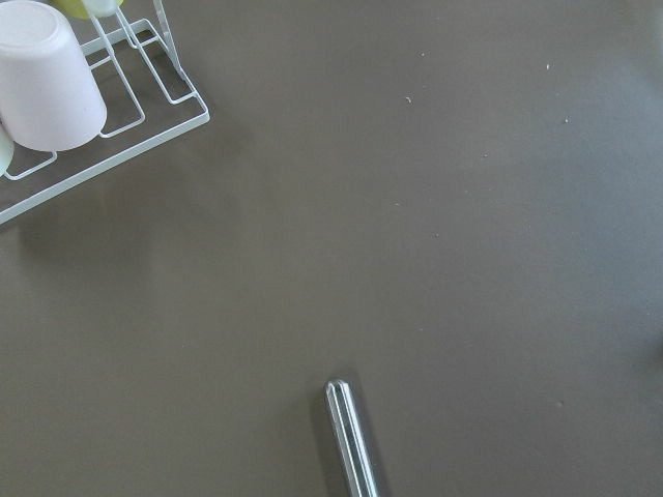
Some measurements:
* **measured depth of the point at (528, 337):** 450 mm
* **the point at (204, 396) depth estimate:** 403 mm
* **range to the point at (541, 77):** 545 mm
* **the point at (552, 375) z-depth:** 442 mm
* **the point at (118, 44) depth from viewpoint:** 496 mm
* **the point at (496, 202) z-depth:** 490 mm
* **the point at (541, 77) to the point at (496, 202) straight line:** 172 mm
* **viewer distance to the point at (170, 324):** 418 mm
